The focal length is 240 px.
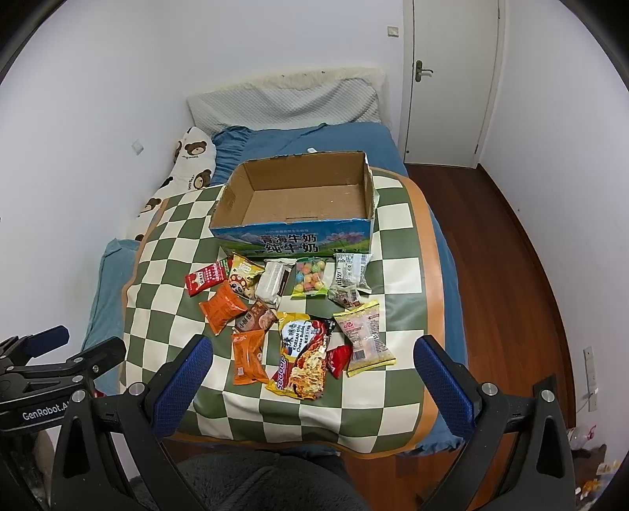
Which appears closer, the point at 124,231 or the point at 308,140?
the point at 124,231

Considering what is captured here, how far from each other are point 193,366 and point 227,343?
0.413 meters

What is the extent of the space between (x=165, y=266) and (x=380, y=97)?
176.4 cm

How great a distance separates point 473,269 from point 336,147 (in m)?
1.179

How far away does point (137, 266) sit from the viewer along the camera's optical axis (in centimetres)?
61.0

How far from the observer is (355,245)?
47.2 centimetres

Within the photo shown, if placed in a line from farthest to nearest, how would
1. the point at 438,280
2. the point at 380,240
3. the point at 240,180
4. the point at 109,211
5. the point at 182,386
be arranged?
the point at 109,211
the point at 240,180
the point at 380,240
the point at 438,280
the point at 182,386

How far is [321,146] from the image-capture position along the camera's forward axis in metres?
1.441

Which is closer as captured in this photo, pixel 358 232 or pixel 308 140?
pixel 358 232

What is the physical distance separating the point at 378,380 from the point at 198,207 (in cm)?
67.2

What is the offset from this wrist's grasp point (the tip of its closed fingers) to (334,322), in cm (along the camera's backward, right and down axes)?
(-31.2, 4.2, 6.8)

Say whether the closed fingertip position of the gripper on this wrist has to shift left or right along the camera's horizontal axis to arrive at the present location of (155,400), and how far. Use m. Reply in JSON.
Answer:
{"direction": "left", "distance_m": 0.059}

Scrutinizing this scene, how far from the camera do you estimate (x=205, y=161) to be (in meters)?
1.383

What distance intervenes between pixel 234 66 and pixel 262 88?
29.9cm

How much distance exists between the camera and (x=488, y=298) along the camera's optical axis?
3.912 ft

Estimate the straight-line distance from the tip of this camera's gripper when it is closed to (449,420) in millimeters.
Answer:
84

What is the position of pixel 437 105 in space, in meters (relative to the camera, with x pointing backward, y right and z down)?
(-1.476, 1.040, -1.313)

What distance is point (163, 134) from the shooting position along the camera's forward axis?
1250mm

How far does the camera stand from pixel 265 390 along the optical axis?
41.4 centimetres

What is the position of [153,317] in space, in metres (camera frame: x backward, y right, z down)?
(-0.490, -0.382, 0.126)

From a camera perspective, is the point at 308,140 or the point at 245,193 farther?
the point at 308,140

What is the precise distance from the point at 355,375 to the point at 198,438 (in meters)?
0.411

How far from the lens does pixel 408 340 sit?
0.411 m

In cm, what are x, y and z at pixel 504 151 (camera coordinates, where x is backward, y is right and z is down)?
(-141.9, 166.8, -98.1)

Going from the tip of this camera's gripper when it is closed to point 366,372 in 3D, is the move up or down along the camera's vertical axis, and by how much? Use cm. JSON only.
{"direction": "down", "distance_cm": 15.5}

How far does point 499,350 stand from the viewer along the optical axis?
3.307 ft

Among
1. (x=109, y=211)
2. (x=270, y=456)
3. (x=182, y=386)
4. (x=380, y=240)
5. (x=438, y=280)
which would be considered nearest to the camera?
(x=182, y=386)
